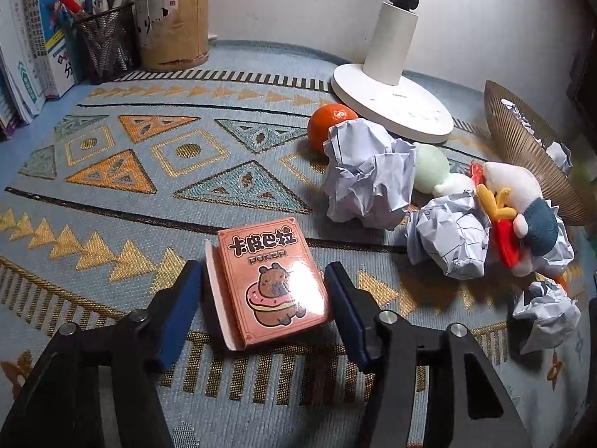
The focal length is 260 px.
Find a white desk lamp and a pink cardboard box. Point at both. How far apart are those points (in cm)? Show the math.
White desk lamp: at (374, 88), depth ≈ 24.7 cm
Pink cardboard box: at (268, 289), depth ≈ 10.4 cm
Offset in the image plane ≈ 20.4 cm
Depth offset = 24.7 - 10.4 = 14.3 cm
Straight-line distance = sqrt(offset in the image plane^2 + depth offset^2) = sqrt(20.4^2 + 14.3^2) = 24.9 cm
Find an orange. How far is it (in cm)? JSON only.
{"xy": [330, 115], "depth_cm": 16.5}
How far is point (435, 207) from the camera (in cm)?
11.8
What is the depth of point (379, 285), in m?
0.126
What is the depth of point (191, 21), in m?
0.236
